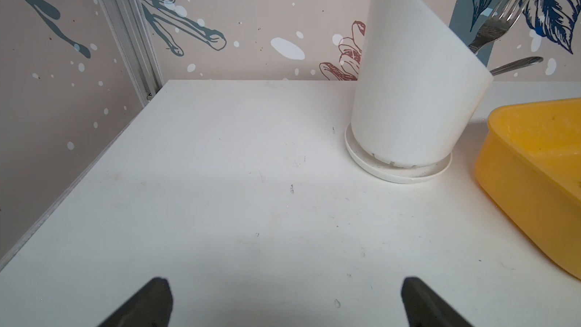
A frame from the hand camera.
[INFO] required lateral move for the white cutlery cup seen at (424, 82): Right.
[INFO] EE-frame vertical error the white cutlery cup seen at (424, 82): 4.6 centimeters up.
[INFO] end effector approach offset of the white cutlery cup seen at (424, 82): 12.9 centimeters.
